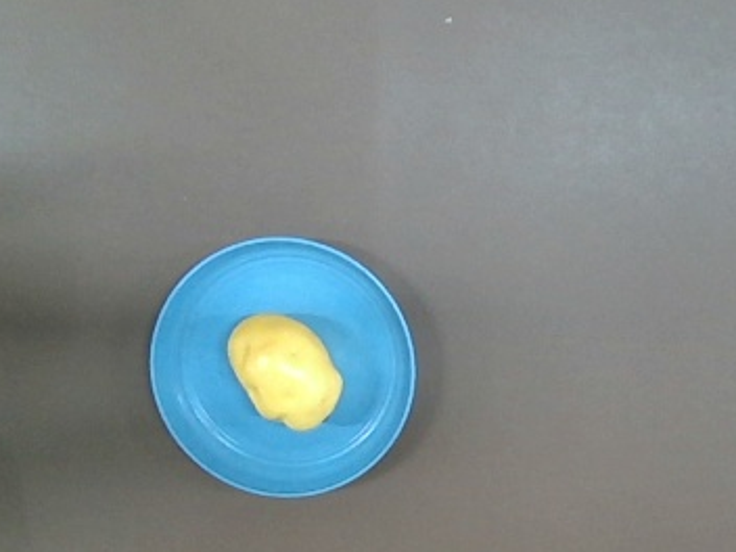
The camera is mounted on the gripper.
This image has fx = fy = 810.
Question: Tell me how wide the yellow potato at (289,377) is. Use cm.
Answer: The yellow potato at (289,377) is approximately 6.6 centimeters in width.

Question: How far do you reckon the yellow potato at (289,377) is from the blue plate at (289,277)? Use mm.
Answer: distance from the yellow potato at (289,377) to the blue plate at (289,277) is roughly 82 millimeters

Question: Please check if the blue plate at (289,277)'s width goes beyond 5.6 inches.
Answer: Yes.

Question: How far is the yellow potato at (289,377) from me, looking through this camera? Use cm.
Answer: The camera is separated from the yellow potato at (289,377) by 57.2 centimeters.

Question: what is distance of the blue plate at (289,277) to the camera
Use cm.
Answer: The camera is separated from the blue plate at (289,277) by 60.8 centimeters.

